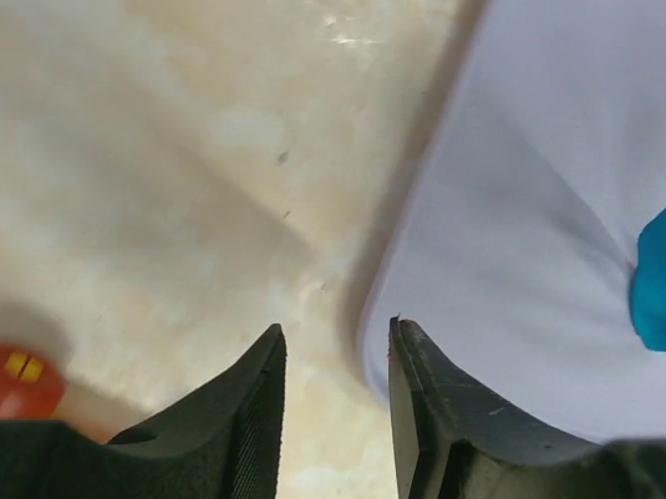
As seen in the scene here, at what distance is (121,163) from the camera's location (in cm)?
16.5

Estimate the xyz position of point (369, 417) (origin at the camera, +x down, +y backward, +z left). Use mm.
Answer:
(68, -214, -15)

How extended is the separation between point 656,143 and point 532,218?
0.070m

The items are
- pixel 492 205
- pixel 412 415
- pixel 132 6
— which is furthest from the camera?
pixel 492 205

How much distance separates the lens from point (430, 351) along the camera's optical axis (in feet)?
0.410

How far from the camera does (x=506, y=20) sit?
0.195 metres

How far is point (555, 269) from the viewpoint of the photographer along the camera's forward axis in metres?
0.227

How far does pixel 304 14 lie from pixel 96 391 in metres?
0.140

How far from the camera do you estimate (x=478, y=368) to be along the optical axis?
0.225m

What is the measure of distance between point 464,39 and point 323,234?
0.087m

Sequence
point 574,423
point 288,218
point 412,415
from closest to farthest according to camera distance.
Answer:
point 412,415, point 288,218, point 574,423

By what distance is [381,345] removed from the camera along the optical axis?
0.207 meters

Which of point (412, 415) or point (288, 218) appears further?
point (288, 218)

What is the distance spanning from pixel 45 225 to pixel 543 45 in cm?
18.4

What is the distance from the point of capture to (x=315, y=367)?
0.201 m

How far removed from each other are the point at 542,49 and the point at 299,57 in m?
0.095

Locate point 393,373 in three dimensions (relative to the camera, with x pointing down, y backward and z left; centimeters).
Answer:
(3.2, -13.6, -1.6)

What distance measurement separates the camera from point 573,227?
0.739 feet

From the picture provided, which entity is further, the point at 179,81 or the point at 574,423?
the point at 574,423

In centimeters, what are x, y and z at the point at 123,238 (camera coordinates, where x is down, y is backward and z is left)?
(-0.3, -16.9, 6.5)

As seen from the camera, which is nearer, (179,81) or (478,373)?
(179,81)

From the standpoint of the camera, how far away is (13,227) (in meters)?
0.159

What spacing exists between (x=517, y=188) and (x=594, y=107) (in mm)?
47
